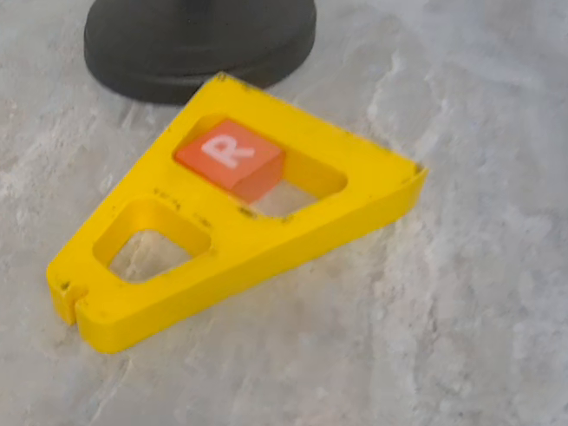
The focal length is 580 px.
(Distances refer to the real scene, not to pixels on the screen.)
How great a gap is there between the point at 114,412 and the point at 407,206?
126 millimetres

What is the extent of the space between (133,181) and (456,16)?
192 mm

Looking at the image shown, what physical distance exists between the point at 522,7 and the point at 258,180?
0.178 metres

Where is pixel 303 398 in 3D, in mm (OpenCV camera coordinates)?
(6, 52, 180)

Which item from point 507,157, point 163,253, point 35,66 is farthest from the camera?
point 35,66

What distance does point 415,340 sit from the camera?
0.655ft

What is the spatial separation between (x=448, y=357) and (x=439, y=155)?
91mm

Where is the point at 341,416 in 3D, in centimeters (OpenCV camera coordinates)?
(1.6, 5.6, 17.8)

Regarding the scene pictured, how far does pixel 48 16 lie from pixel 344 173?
0.229 metres

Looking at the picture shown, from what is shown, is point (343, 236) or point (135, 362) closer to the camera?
point (135, 362)

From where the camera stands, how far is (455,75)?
307mm

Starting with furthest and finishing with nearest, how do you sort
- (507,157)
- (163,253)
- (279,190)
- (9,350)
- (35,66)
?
1. (35,66)
2. (507,157)
3. (279,190)
4. (163,253)
5. (9,350)

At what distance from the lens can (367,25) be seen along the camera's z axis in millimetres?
338

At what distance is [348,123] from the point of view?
278 millimetres

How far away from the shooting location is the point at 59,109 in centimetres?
28.4

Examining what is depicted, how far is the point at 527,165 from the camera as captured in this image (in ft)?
0.864

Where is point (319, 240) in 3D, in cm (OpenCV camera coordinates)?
(1.0, 1.0, 21.5)

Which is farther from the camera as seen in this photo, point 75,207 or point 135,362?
point 75,207

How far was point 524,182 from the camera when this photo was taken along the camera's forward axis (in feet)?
0.840

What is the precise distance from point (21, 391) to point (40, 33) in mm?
239

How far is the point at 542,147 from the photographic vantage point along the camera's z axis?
271 millimetres

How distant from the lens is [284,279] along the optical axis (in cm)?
21.2

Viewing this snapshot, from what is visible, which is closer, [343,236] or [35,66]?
[343,236]
